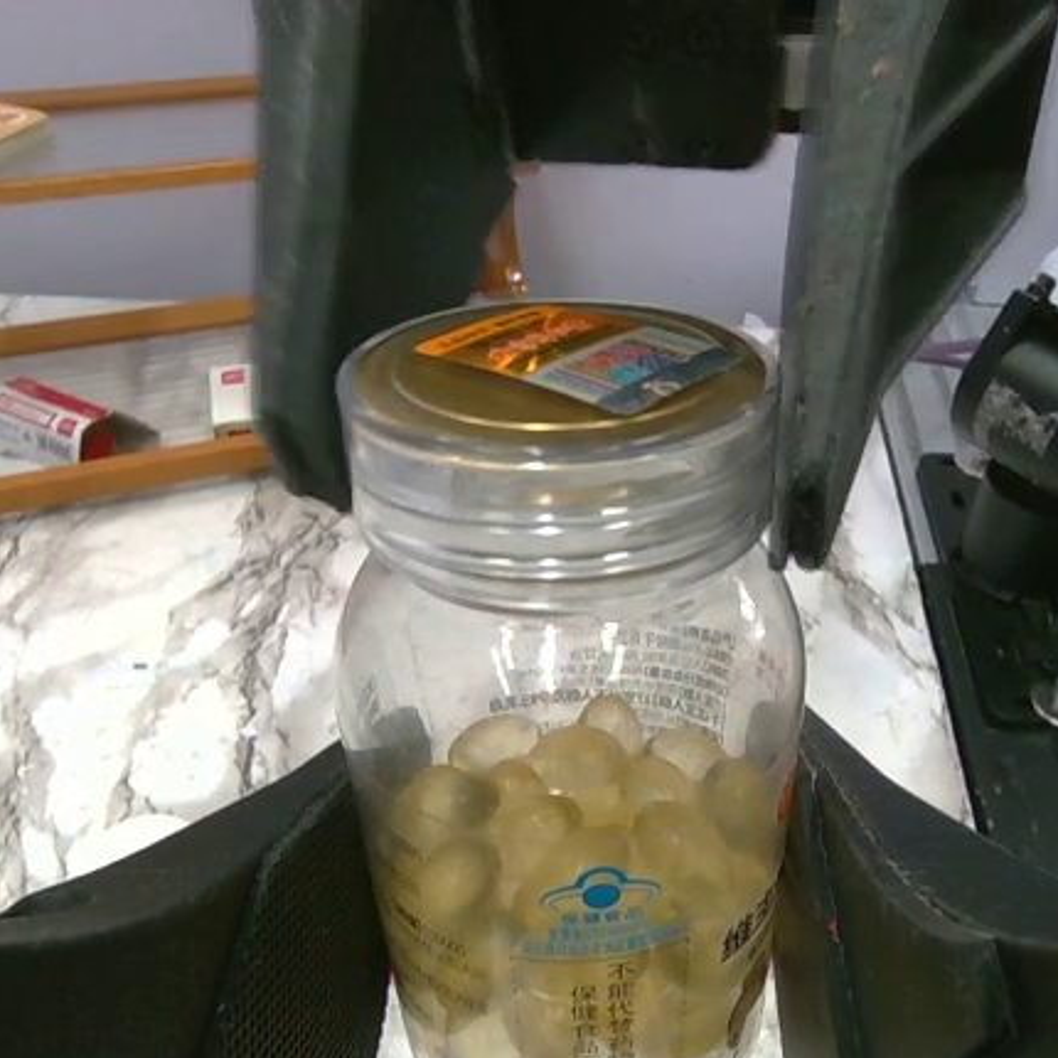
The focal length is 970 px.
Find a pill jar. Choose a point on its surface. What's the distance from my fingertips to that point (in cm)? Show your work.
Where the fingertips would meet: at (589, 723), depth ≈ 14.9 cm
Pill jar: at (569, 638), depth ≈ 8.2 cm
Forward = object depth − fingertip depth = 8.2 − 14.9 = -6.7 cm
Right of the fingertips ≈ 0.2 cm
Down from the fingertips ≈ -1.6 cm
Distance = √(forward² + right² + down²) = √((-6.7)² + 0.2² + (-1.6)²) = 6.9 cm
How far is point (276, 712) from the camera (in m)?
0.43
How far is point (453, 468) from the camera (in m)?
0.07
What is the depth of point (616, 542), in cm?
7.6
